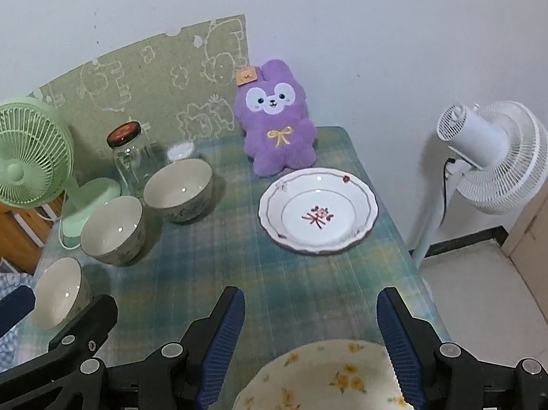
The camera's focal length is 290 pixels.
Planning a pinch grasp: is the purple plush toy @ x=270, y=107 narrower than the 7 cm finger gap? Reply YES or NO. NO
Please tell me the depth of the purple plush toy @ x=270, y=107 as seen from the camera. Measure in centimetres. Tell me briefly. The purple plush toy @ x=270, y=107 has a depth from the camera of 49.0 cm.
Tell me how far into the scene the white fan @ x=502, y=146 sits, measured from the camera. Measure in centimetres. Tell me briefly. The white fan @ x=502, y=146 sits 53.6 cm from the camera.
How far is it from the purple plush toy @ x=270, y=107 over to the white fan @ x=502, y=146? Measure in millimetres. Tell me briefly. From the purple plush toy @ x=270, y=107 to the white fan @ x=502, y=146 it is 504 mm.
